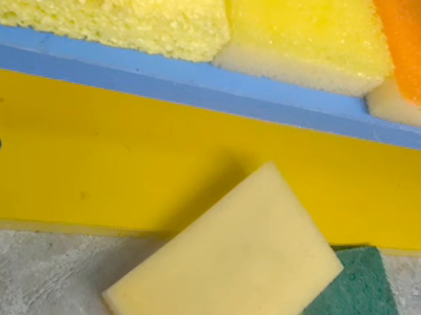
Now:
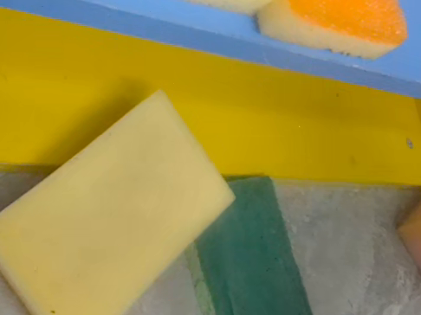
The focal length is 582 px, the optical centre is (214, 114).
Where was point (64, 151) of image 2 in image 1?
[181, 218]
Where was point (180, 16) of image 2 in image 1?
[297, 100]
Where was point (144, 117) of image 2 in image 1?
[255, 188]
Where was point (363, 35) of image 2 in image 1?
out of view
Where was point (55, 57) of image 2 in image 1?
[172, 131]
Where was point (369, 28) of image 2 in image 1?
out of view
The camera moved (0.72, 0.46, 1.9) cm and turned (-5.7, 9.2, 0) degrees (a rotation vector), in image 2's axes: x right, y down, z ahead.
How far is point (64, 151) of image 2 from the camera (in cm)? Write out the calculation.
Match in image 1: (181, 218)
Lens distortion: small, but non-square pixels can throw off triangulation
Estimated depth ≈ 30.1 cm
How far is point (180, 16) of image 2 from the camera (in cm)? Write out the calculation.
Match in image 1: (297, 100)
Lens distortion: small, but non-square pixels can throw off triangulation
Estimated depth ≈ 19.5 cm
